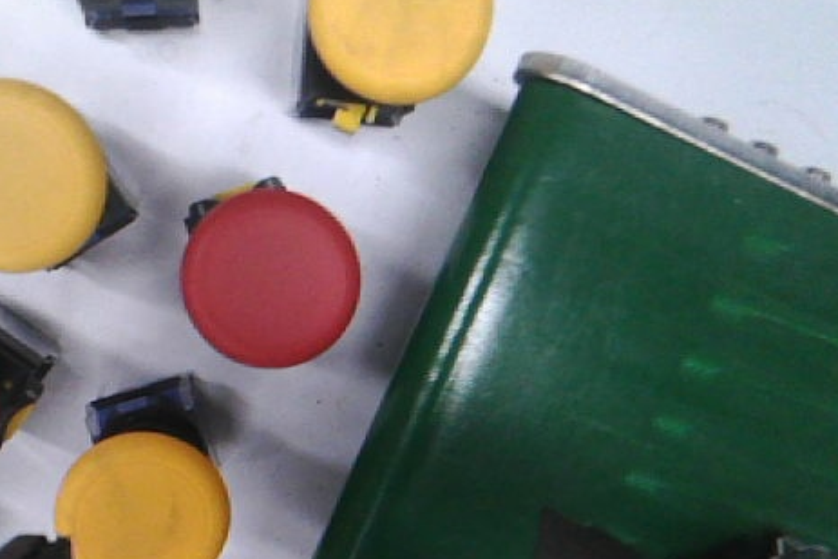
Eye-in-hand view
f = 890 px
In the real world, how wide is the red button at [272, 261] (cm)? Approximately 3.7 cm
